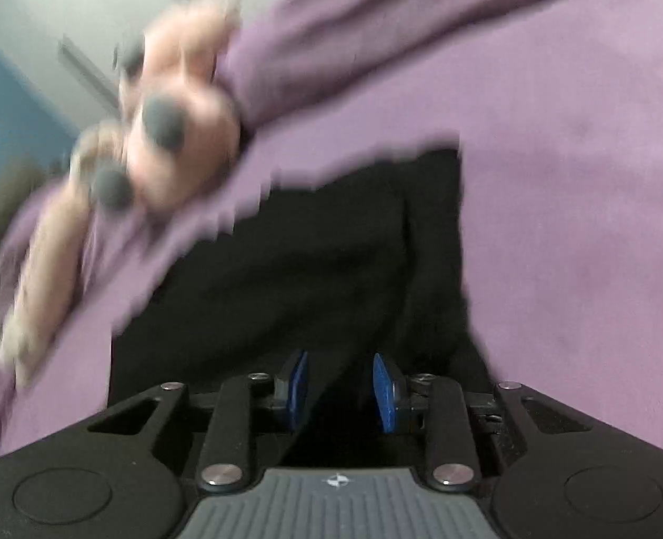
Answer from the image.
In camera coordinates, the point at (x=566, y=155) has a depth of 0.217m.
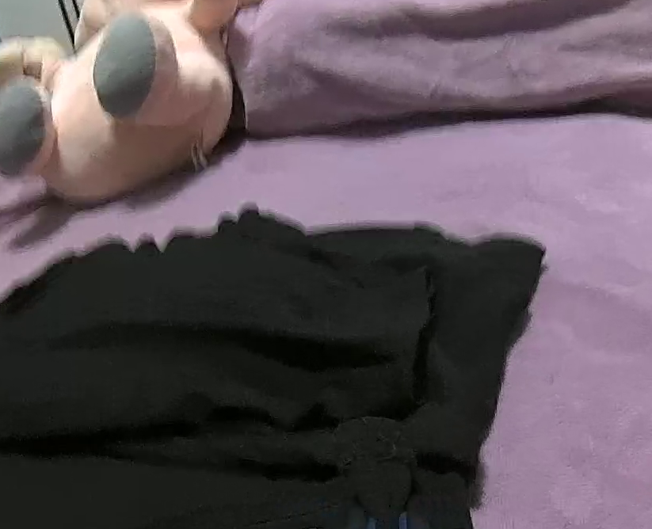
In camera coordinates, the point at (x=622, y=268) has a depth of 0.265m.
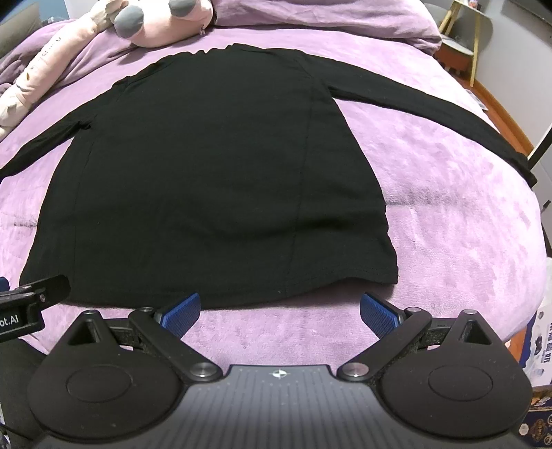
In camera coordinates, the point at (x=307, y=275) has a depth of 0.222m.
